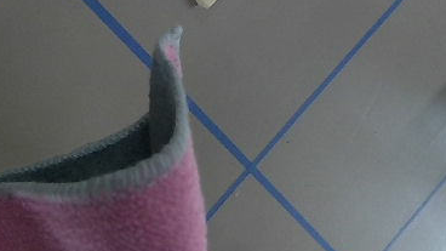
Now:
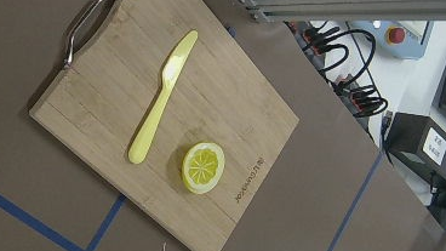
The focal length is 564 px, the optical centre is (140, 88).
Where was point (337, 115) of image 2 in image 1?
out of view
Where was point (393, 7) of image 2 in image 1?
out of view
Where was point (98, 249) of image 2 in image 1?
out of view
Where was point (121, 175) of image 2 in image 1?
out of view
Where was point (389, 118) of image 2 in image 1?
out of view
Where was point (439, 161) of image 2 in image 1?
out of view
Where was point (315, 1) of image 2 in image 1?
out of view
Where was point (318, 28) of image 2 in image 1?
out of view
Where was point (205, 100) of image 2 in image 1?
out of view
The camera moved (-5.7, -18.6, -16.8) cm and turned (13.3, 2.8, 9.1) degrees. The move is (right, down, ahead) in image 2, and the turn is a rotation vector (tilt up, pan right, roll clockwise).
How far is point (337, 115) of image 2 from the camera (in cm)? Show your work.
In image 1: out of view, so can't triangulate
Depth by eye ~ 87.2 cm
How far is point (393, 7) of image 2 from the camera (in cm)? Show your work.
In image 1: out of view, so can't triangulate
Depth by eye ~ 57.1 cm
